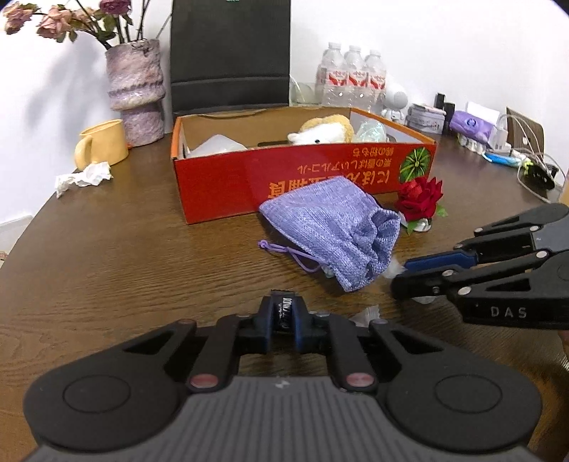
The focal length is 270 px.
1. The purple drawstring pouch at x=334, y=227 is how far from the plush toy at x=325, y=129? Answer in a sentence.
Between the plush toy at x=325, y=129 and the purple drawstring pouch at x=334, y=227, the distance is 0.226 m.
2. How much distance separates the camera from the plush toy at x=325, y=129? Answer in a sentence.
The plush toy at x=325, y=129 sits 0.361 m from the camera.
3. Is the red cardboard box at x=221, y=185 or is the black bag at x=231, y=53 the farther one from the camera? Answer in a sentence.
Of the red cardboard box at x=221, y=185 and the black bag at x=231, y=53, the more remote from the camera is the black bag.
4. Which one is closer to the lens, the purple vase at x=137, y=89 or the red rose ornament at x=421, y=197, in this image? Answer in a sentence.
Between the purple vase at x=137, y=89 and the red rose ornament at x=421, y=197, the one closer to the camera is the red rose ornament.
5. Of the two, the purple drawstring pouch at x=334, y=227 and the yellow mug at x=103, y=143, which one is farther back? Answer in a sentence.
Of the purple drawstring pouch at x=334, y=227 and the yellow mug at x=103, y=143, the more distant from the viewpoint is the yellow mug.
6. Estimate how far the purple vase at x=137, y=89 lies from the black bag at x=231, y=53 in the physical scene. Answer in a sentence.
The purple vase at x=137, y=89 lies at a distance from the black bag at x=231, y=53 of about 0.209 m.
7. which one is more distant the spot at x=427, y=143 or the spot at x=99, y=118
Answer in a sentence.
Ranking the spot at x=427, y=143 and the spot at x=99, y=118 by depth, the farther comes out as the spot at x=99, y=118.
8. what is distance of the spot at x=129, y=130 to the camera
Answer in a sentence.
In camera coordinates, the spot at x=129, y=130 has a depth of 0.479 m.
